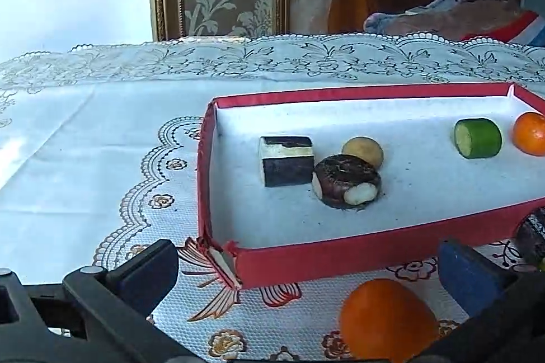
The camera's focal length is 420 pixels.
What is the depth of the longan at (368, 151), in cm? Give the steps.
True span ≈ 3.0 cm
Edges: (347, 141), (383, 158)
Span in the image = √((383 - 347)² + (158 - 141)²) = 40 px
Distance from the camera = focal length · true span / span in the image = 420 · 3.0 / 40 = 31.5 cm
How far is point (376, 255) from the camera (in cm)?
21.0
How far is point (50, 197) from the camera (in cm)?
26.5
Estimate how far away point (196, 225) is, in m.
0.252
